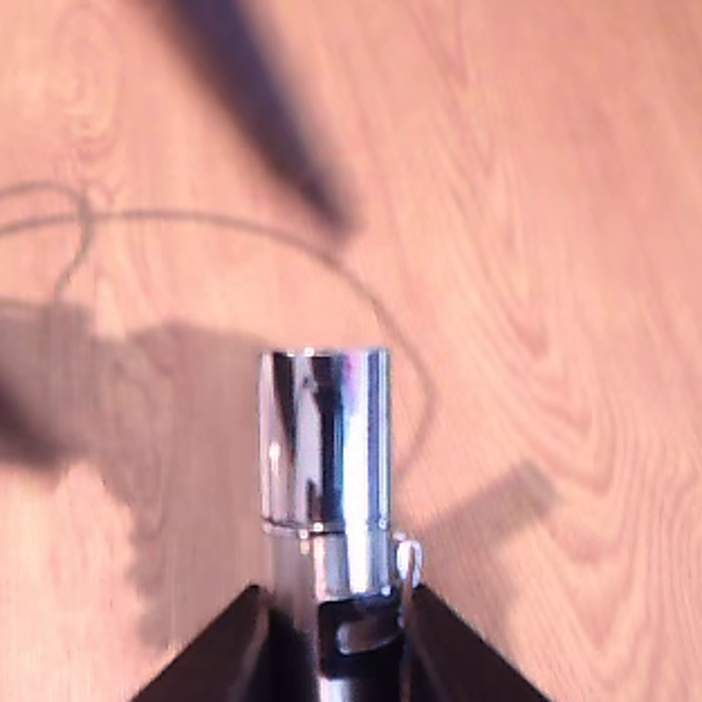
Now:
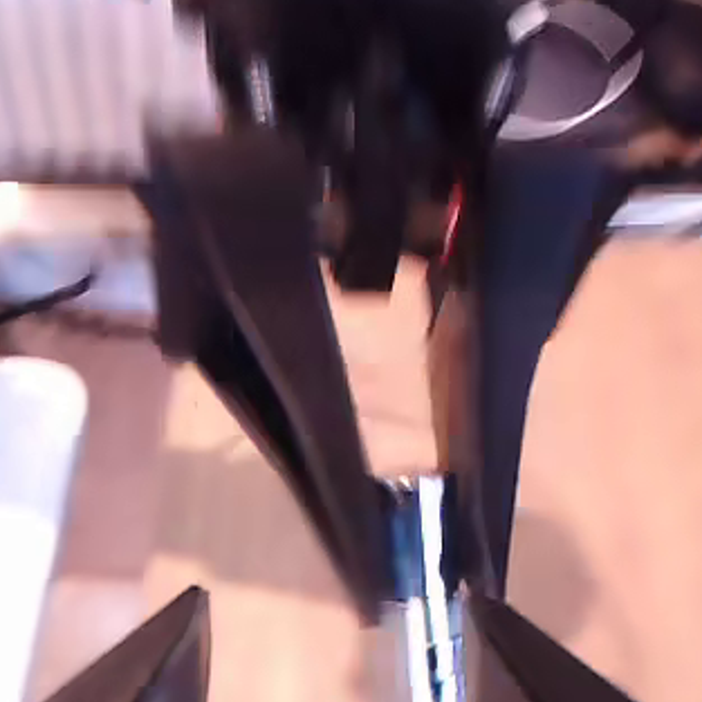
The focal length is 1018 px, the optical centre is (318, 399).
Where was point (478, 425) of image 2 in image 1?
moved
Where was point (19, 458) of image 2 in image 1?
out of view
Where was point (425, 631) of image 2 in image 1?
moved
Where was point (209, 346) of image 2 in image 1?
moved
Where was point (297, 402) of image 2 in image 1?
moved
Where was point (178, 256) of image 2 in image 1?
moved
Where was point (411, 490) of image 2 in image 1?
moved
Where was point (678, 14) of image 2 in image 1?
out of view
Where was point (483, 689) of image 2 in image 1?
on the gripper
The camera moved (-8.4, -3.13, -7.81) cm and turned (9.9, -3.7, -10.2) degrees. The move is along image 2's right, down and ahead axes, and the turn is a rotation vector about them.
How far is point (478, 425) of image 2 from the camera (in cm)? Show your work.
In image 1: it moved, so can't triangulate
Estimated depth ~ 17.1 cm
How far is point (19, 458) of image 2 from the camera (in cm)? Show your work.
In image 1: out of view, so can't triangulate
Estimated depth ~ 50.7 cm
